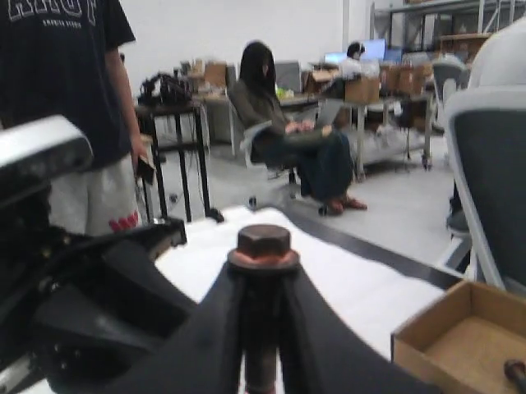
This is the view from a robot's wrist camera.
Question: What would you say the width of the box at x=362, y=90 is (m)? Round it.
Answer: 0.3

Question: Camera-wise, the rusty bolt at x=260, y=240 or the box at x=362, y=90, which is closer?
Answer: rusty bolt

